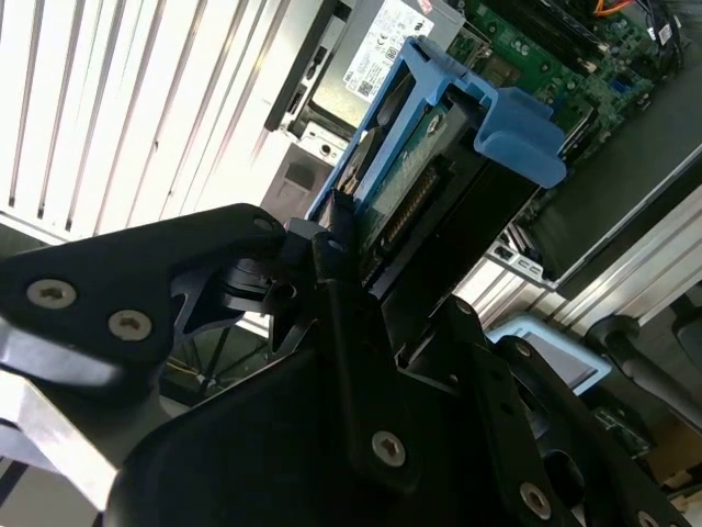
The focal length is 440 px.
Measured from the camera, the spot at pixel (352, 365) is 7.7 cm away.
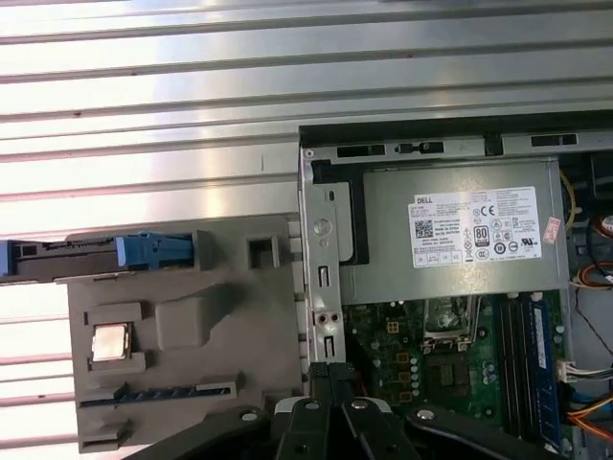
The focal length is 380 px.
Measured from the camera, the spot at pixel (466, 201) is 22.2 cm away.
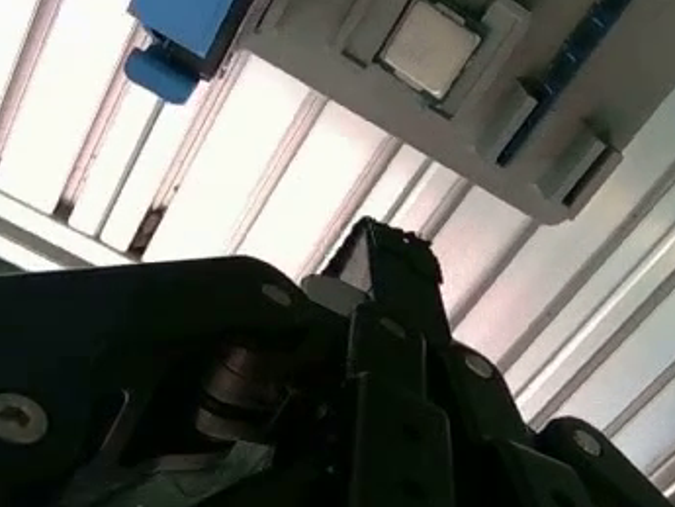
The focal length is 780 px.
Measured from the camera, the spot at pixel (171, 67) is 19.0 cm away.
